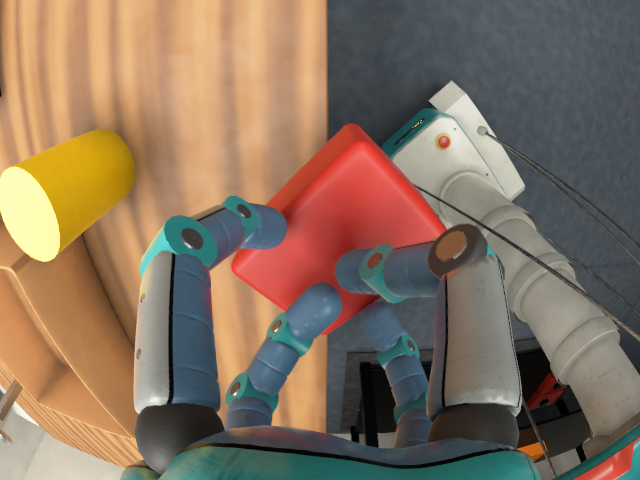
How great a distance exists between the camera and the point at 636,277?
1.296m

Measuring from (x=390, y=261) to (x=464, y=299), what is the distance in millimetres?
32

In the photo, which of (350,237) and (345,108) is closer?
(350,237)

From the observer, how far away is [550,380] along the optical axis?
1.579 m

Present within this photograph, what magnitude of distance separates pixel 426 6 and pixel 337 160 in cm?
103.8

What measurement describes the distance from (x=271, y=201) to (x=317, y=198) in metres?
0.048

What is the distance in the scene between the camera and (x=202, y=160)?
0.676 ft

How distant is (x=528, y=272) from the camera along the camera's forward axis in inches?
17.67

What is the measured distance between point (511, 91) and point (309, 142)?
3.555 feet

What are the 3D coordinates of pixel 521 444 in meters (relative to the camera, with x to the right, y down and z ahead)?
(1.107, 1.123, 1.212)

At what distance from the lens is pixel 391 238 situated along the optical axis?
121 millimetres

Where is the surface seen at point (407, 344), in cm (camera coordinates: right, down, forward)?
(3.6, 4.3, 12.2)

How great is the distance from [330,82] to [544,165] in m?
0.901

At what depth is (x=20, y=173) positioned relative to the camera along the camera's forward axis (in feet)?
0.379

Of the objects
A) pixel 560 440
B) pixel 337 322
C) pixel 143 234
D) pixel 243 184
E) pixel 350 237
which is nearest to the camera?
pixel 350 237

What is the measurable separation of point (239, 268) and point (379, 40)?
3.248 feet

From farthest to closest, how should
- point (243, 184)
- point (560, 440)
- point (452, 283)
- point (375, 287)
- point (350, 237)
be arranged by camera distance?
point (560, 440) > point (243, 184) > point (350, 237) > point (375, 287) > point (452, 283)

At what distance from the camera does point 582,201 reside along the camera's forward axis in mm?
1079

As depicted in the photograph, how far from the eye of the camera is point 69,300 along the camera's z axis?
21.5 centimetres

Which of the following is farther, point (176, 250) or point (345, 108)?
point (345, 108)

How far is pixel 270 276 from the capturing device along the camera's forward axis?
0.131m

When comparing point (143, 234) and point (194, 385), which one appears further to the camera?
point (143, 234)

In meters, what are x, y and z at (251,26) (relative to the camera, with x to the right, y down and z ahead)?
(-0.043, -0.133, 0.161)
